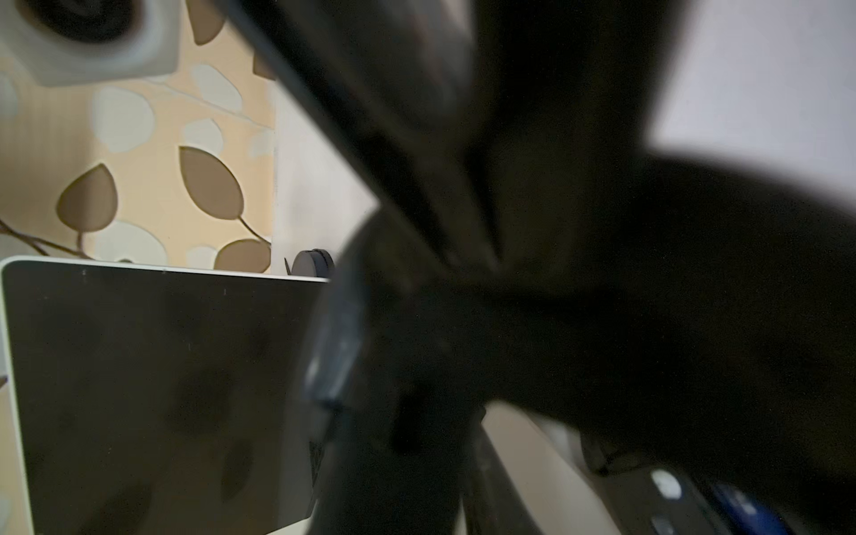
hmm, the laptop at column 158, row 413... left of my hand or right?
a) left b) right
a
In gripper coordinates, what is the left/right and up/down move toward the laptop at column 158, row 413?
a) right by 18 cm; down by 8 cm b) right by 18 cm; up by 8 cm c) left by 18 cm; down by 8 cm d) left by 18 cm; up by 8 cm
c
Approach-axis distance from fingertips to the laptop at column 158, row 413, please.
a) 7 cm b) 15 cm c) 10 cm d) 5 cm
a
